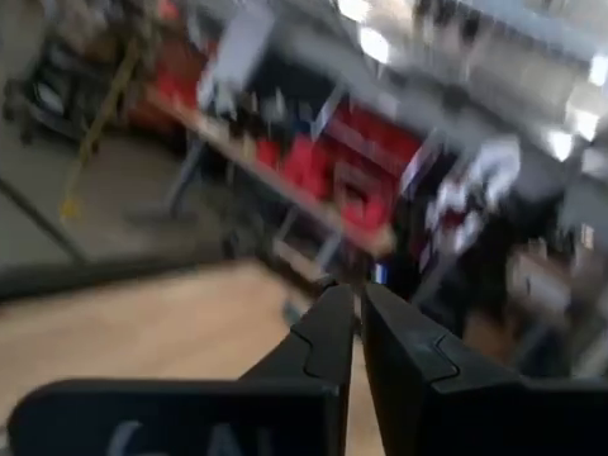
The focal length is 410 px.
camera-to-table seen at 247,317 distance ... 0.62m
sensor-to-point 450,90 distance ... 3.60m
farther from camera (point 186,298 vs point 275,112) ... Point 275,112
